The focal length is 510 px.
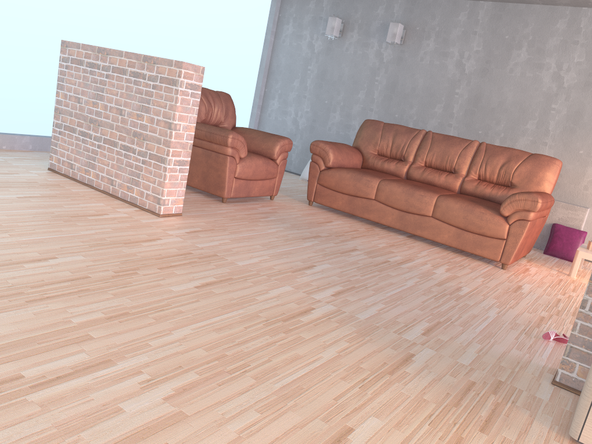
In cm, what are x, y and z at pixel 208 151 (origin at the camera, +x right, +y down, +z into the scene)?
(-74, -60, 439)

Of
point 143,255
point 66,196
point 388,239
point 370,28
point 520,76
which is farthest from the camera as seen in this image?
point 370,28

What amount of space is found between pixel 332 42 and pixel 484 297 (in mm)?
4622

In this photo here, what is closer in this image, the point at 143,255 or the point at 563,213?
the point at 143,255

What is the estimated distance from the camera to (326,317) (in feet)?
7.98

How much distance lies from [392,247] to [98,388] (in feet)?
9.65

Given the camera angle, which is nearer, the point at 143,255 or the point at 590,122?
the point at 143,255

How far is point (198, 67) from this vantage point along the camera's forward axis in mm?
3449

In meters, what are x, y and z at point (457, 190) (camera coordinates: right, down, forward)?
(1.54, -0.30, 4.90)

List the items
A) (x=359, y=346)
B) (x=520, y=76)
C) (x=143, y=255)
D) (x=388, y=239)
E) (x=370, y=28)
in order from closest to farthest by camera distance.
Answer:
(x=359, y=346) → (x=143, y=255) → (x=388, y=239) → (x=520, y=76) → (x=370, y=28)

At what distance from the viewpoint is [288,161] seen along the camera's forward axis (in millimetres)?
7350

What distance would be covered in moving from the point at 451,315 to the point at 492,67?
3894mm

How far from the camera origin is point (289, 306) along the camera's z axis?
2462 mm

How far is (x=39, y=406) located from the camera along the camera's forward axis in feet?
4.60

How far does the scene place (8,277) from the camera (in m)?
2.14

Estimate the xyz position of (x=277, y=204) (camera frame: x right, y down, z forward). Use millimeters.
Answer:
(-179, -168, 4877)

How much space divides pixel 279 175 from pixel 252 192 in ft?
1.33

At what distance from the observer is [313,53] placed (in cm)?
701

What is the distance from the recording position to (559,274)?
439cm

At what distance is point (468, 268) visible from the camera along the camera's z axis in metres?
3.95

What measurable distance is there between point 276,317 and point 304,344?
25 cm

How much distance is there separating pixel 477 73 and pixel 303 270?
12.9ft

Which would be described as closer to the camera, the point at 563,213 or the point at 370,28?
the point at 563,213
